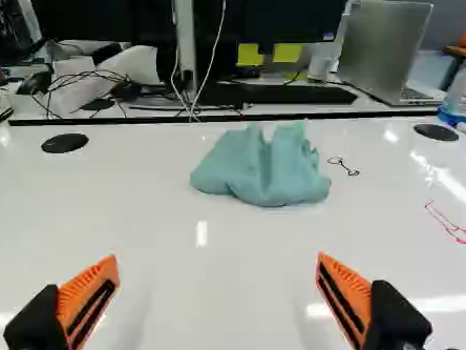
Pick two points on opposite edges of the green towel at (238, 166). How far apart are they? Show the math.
True size ~ 21.7 cm
Opposite edges: (194, 169), (319, 162)
Size in pixels = sqrt((319 - 194)**2 + (169 - 162)**2) = 125 px
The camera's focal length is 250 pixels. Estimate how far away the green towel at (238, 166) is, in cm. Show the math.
Distance = focal length * true size / size in pixels = 250 * 21.7 / 125 = 43.4 cm
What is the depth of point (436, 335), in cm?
22.7
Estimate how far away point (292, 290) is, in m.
0.261
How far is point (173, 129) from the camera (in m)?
0.568
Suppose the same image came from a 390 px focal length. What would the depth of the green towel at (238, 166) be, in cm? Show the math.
Distance = focal length * true size / size in pixels = 390 * 21.7 / 125 = 67.7 cm
